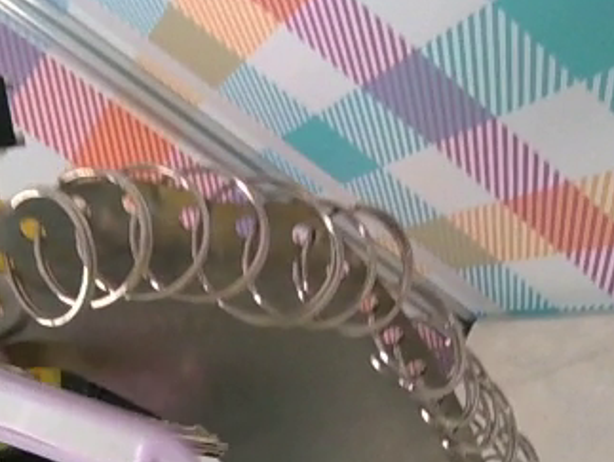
Input: For this photo, is the surface at column 297, row 411 or the key at pixel column 94, row 428 closer to the camera?
Output: key at pixel column 94, row 428
Input: the depth at the surface at column 516, row 120 (m)?
Output: 0.62
Input: Estimate the distance from the camera to the surface at column 326, row 308. Give it in m.
Output: 0.13
Input: Is it the case that the surface at column 557, row 360 lies farther from the camera than the surface at column 337, row 284? (yes/no)
Output: Yes
Input: I'd like the distance from the camera to the surface at column 289, row 137. Give it in m.
Output: 0.82
Input: Camera distance of the surface at column 35, row 278 (m)?
Output: 0.13
